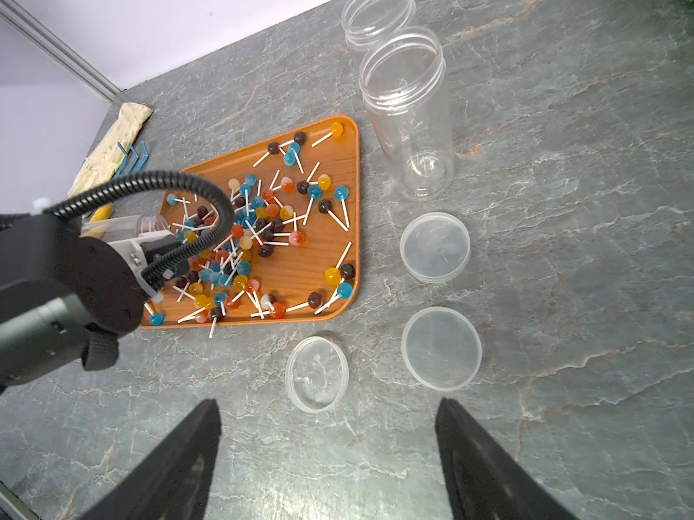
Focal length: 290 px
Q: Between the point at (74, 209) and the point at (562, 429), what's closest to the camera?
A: the point at (74, 209)
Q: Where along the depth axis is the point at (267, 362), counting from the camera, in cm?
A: roughly 27.8 cm
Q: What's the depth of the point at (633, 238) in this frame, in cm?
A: roughly 21.2 cm
